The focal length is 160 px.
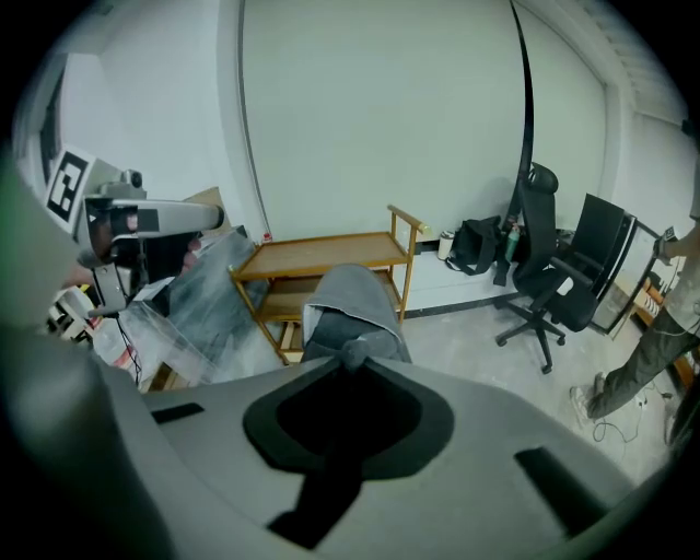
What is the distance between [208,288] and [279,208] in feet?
1.84

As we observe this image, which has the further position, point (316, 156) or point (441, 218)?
point (441, 218)

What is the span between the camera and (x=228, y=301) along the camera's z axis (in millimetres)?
521

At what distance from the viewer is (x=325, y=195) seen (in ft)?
2.66

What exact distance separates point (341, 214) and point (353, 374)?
2.881 feet

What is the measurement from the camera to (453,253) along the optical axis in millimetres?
1004

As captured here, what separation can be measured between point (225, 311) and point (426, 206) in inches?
44.13

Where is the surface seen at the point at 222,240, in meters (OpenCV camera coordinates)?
(-0.482, -0.128, 0.513)

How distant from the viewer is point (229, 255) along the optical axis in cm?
54.7

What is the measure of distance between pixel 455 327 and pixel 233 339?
129.7 centimetres

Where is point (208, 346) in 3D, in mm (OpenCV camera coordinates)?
(-452, 226, 395)

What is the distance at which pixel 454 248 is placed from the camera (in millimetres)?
984

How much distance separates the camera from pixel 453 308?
111.5cm

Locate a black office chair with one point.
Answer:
(547, 280)

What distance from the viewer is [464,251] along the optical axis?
36.45 inches

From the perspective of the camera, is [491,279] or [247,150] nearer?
[247,150]

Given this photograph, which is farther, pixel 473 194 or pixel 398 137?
pixel 473 194

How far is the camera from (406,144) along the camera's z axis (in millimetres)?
696
